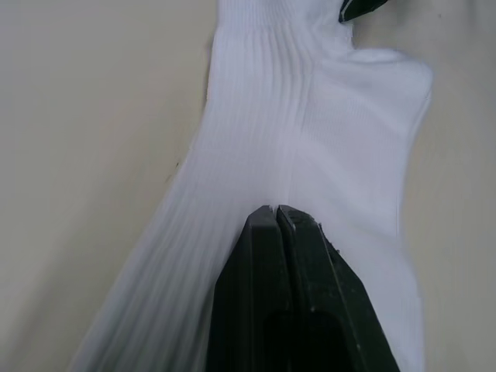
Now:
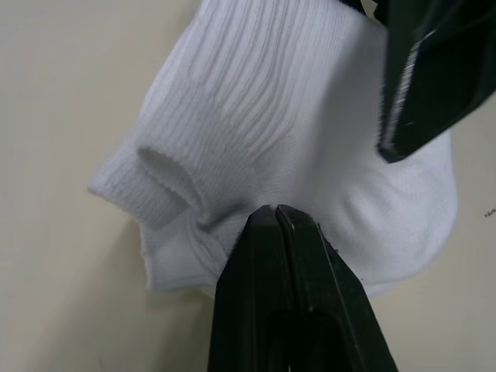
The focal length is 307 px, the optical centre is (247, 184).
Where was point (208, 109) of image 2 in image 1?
moved
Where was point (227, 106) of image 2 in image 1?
moved
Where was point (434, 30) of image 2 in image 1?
moved
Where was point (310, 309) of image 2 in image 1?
on the gripper
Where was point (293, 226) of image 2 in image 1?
on the gripper
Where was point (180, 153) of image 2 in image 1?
moved
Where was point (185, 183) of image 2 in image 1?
moved
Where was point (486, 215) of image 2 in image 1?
out of view
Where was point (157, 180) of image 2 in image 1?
moved
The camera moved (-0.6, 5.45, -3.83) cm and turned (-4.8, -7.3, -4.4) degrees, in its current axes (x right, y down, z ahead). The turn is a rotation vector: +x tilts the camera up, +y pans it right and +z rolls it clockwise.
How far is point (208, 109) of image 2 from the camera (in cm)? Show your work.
Same point in image 1: it moved, so can't triangulate
Estimated depth ≈ 7.5 cm
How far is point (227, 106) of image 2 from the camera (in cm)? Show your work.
Same point in image 1: it moved, so can't triangulate
Estimated depth ≈ 8.1 cm
